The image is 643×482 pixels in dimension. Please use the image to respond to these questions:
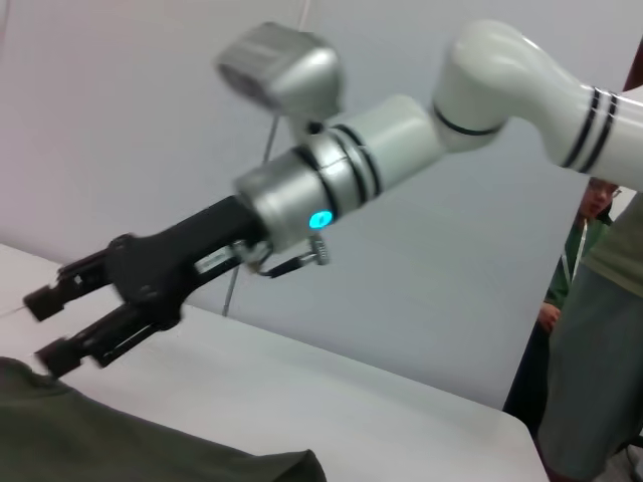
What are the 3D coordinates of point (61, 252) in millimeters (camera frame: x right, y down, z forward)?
(-347, 10, 847)

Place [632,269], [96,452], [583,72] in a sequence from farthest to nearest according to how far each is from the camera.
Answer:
1. [632,269]
2. [583,72]
3. [96,452]

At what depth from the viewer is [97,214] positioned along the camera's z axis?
0.830 m

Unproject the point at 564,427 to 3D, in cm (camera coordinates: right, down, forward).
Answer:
(43.2, 31.6, 107.0)

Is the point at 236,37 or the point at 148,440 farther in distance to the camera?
the point at 236,37

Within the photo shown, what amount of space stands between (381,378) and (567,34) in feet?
1.522

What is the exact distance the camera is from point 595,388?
1.017 metres

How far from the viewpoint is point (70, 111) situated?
80.9 cm

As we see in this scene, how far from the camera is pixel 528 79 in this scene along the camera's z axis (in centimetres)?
41.0

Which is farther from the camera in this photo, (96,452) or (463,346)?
(463,346)

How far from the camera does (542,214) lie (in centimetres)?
75.6

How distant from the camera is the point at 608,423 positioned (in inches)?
39.96

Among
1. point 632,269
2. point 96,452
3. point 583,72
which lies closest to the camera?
point 96,452

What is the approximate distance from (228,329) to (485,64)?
488 millimetres

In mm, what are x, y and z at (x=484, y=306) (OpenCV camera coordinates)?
(217, 79, 785)

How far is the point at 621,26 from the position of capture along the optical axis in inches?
27.89

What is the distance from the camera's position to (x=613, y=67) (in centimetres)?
71.7

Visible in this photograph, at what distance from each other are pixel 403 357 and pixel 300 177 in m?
0.459

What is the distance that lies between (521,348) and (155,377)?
45.7cm

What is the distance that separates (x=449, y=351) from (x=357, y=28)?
1.390 ft

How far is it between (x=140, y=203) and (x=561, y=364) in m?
0.760

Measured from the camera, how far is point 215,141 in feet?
2.591
